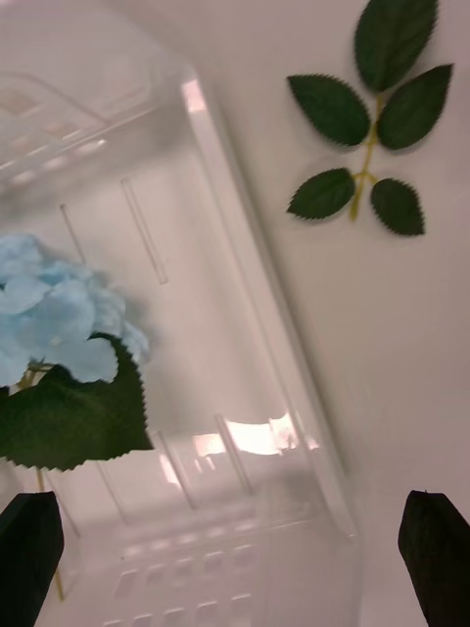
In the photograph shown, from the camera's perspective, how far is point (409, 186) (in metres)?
0.247

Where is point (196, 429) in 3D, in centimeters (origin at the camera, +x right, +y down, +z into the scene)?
(-2.8, 8.8, 29.0)

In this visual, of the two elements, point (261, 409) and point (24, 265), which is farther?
point (261, 409)

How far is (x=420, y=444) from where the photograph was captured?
287mm

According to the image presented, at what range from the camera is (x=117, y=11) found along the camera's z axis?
0.793ft

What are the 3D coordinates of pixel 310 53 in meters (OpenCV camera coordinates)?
(0.048, -0.162, 0.236)

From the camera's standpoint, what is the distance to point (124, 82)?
251mm

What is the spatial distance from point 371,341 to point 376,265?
0.176ft

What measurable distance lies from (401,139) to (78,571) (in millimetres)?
411

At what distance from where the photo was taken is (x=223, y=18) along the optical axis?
0.777ft

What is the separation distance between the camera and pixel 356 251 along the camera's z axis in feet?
0.854

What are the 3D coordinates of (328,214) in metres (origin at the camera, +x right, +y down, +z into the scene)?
(0.062, -0.065, 0.249)

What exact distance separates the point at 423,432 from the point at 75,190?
30.3cm

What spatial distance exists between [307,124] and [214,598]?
327 millimetres

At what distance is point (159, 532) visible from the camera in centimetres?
31.4

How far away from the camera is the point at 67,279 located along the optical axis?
0.830ft

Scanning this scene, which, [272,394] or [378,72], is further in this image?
[272,394]

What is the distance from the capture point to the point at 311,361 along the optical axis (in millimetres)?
281

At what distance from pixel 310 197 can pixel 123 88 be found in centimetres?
14.3
